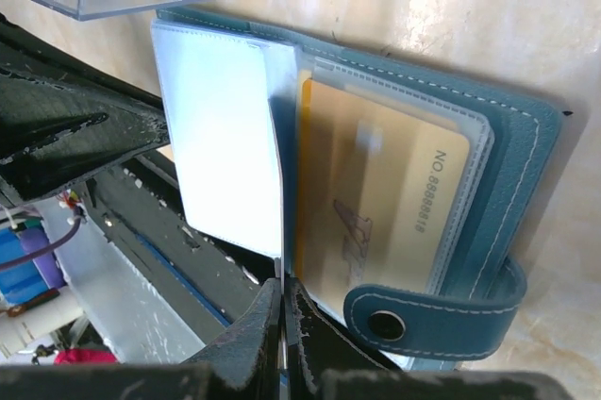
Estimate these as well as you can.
Should the TCP slide left or right to align with the card holder near <446, 327>? Use a full sentence.
Horizontally, the card holder near <446, 327> is offset from the gripper to the right.

Need the left-right offset of the gold credit card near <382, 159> wrt the fingertips. Round it. Use a full sentence.
The lateral offset of the gold credit card from the gripper fingertips is 3 cm right.

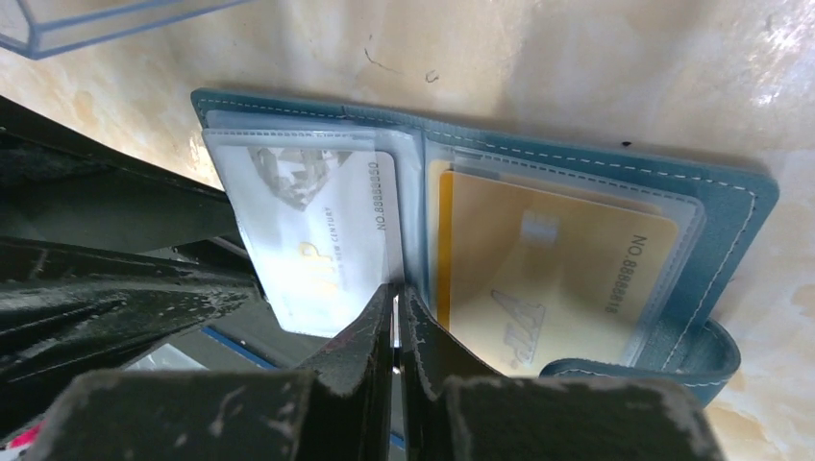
Should the TCP slide left or right to align with the gold credit card? Use a full sentence.
Horizontally, the gold credit card is offset from the gripper to the right.

Need the left-right offset of the card holder near <688, 354> wrt the fingertips. Round it. Use a full sentence.
The lateral offset of the card holder near <688, 354> from the gripper fingertips is 8 cm right.

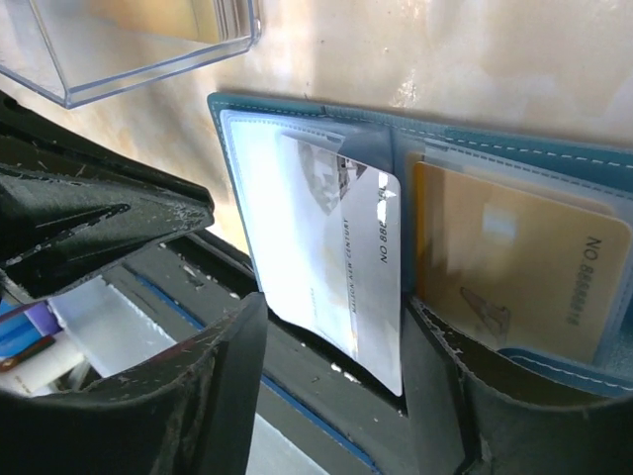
Should the TCP slide left or right to align with the gold credit card near <522, 254>? Use a full sentence.
Horizontally, the gold credit card near <522, 254> is offset from the gripper to the right.

